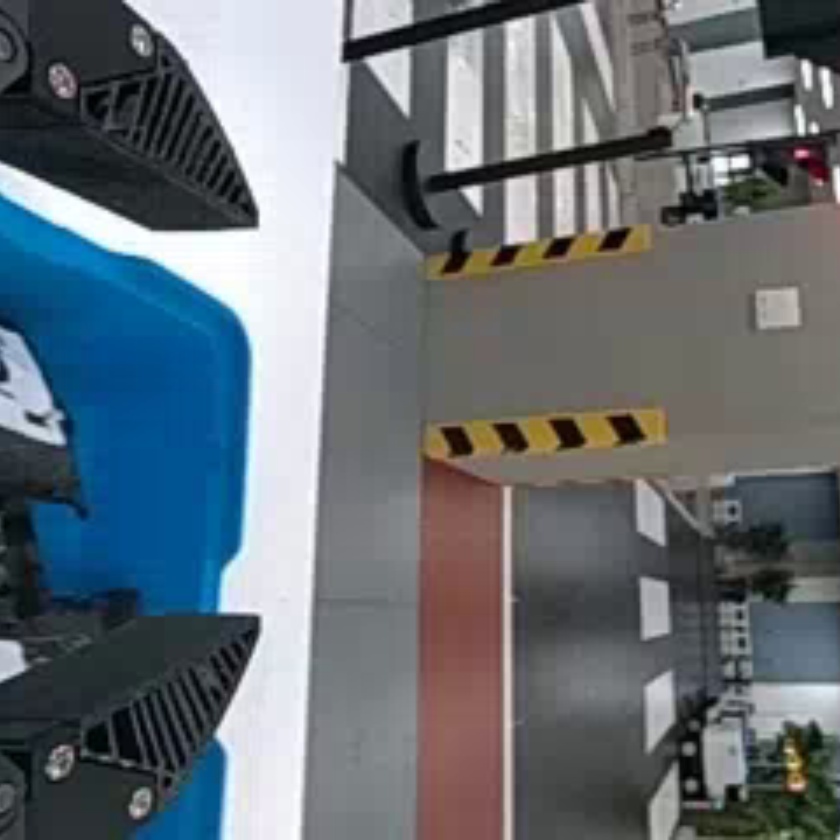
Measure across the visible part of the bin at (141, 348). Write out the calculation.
True size ~ 18.1 cm
Edge pixels: (17, 208), (219, 592)
Size in pixels = sqrt((219 - 17)**2 + (592 - 208)**2) = 434 px
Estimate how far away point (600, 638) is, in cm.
500.1
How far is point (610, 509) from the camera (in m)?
5.707
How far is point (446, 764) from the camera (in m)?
2.607
